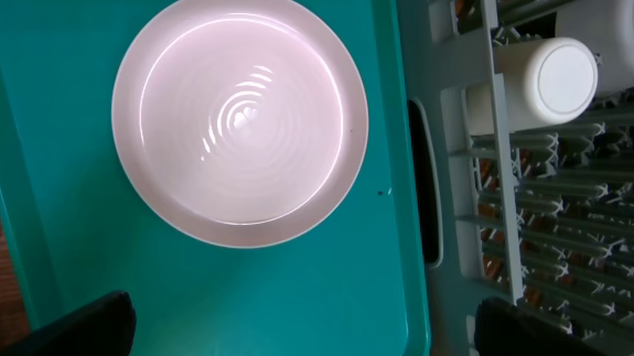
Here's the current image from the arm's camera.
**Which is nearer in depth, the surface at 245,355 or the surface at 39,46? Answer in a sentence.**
Out of the surface at 245,355 and the surface at 39,46, closest to the camera is the surface at 39,46.

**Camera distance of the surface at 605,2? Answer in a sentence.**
From the lens, the surface at 605,2 is about 0.290 m away.

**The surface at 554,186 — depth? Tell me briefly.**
The camera depth at the surface at 554,186 is 0.366 m.

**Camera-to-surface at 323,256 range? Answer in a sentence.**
The distance from the camera to the surface at 323,256 is 0.311 m.

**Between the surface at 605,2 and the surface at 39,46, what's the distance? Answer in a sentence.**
distance from the surface at 605,2 to the surface at 39,46 is roughly 0.417 m

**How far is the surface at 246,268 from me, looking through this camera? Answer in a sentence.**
Judging by eye, the surface at 246,268 is 0.288 m from the camera.

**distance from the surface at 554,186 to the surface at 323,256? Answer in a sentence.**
The Euclidean distance from the surface at 554,186 to the surface at 323,256 measures 0.247 m.

